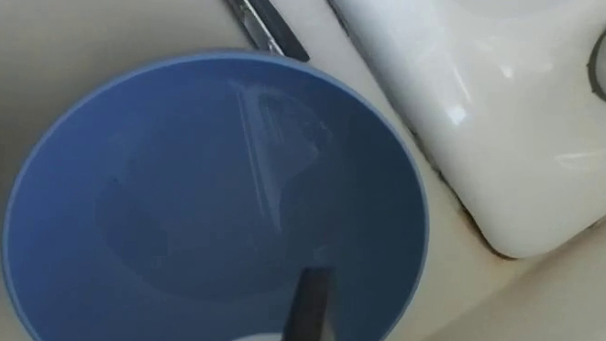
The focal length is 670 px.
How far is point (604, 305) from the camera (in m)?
0.376
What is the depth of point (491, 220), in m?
0.368
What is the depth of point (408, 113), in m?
0.332
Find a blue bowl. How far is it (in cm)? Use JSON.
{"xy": [221, 176], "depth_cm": 31.9}
